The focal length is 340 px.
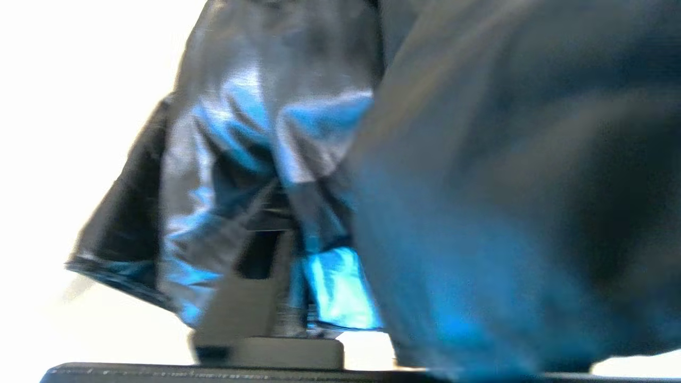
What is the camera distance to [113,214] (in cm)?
12.9
